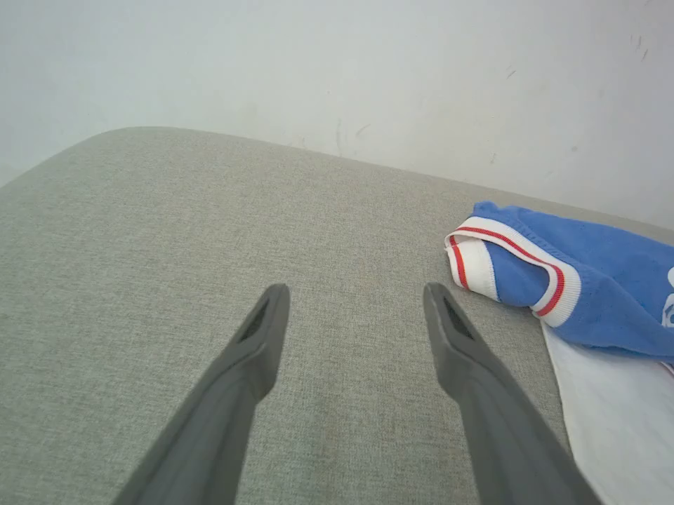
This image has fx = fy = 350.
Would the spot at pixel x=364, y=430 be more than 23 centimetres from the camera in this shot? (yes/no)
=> No
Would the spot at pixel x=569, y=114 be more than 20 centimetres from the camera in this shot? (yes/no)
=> Yes
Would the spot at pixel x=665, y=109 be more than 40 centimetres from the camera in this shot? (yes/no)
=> Yes
